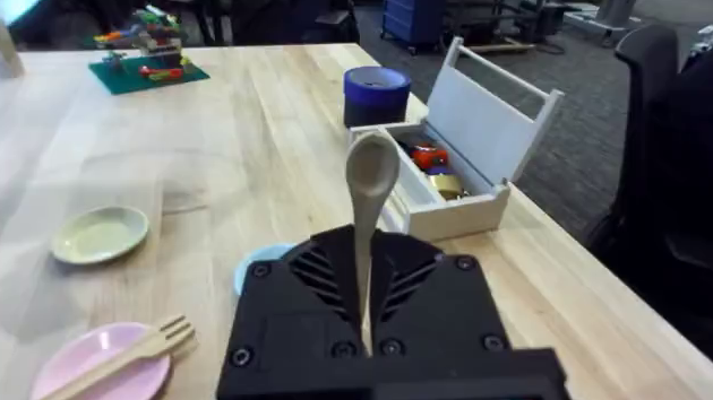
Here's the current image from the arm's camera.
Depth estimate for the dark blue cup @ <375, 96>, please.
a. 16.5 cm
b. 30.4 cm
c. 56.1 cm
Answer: c. 56.1 cm
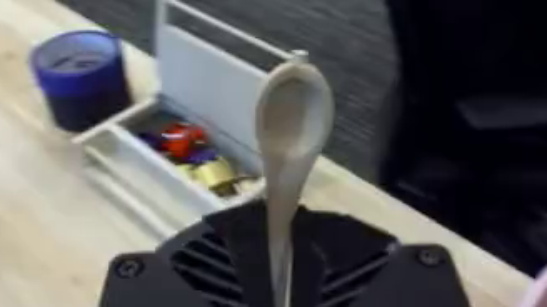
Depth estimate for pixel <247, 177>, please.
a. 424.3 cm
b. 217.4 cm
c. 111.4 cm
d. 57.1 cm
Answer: d. 57.1 cm
